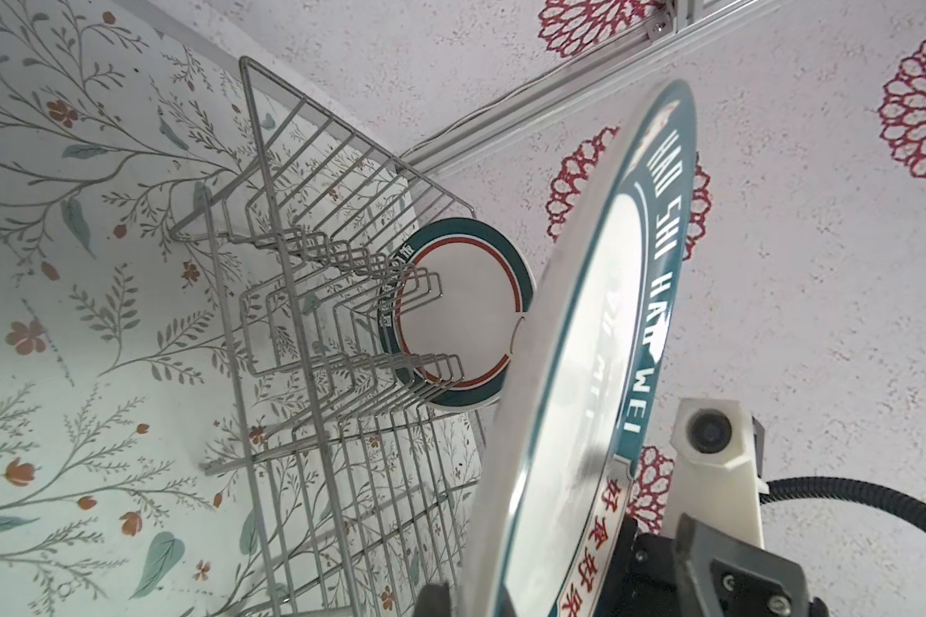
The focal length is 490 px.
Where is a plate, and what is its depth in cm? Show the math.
Pixel: (457, 313)
Edge pixels: (425, 386), (480, 222)
Apparent size = √((480 - 425)² + (386 - 222)²) = 173 px
Physical size ≈ 16.2 cm
Distance = focal length · physical size / apparent size = 490 · 16.2 / 173 = 45.9 cm
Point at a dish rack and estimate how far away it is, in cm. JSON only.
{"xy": [360, 466], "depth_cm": 41.8}
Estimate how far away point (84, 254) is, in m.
0.275
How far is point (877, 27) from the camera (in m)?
0.542
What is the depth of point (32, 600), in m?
0.213
